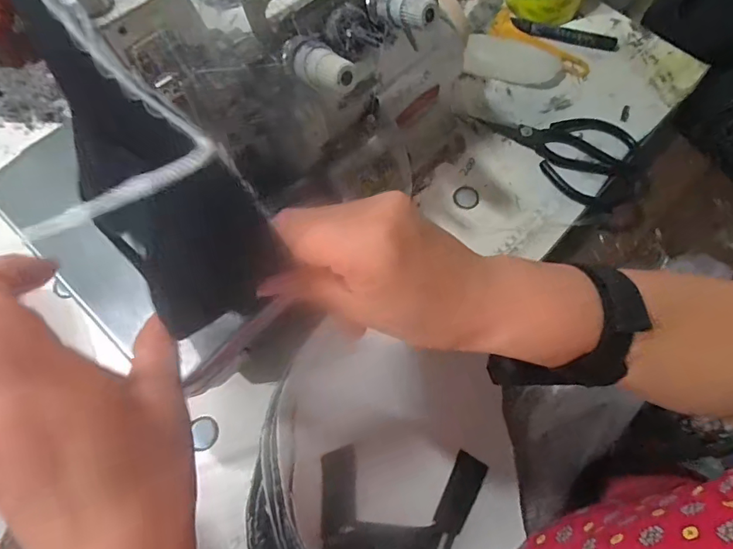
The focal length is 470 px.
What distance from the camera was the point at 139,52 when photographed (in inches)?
9.03

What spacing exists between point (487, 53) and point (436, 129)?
5.41 inches

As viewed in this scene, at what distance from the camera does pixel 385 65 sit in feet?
1.072

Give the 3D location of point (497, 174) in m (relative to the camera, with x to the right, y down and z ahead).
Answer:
(0.133, -0.101, 0.451)

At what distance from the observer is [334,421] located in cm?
33.9

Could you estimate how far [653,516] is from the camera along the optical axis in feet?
0.755

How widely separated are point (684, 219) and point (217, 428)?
0.506 m

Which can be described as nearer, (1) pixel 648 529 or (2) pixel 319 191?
(1) pixel 648 529

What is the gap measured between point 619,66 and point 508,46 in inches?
5.04

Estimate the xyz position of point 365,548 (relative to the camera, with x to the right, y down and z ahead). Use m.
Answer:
(0.002, 0.202, 0.361)

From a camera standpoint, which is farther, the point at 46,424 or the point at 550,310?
the point at 550,310

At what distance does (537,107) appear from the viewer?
471 mm

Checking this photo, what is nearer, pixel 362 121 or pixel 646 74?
pixel 362 121

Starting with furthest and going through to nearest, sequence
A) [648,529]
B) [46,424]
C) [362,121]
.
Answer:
[362,121] > [648,529] > [46,424]

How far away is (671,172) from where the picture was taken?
478 mm

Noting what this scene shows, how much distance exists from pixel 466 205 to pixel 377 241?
0.847 feet

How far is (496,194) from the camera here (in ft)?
1.459

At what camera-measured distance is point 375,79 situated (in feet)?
1.062

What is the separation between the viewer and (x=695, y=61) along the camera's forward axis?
0.468 metres

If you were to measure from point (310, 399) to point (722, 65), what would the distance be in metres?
0.555

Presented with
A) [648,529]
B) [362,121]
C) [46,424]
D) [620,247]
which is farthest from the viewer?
[620,247]

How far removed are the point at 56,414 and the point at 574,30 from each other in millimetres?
558

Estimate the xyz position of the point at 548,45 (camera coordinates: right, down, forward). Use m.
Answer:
(0.205, -0.257, 0.488)
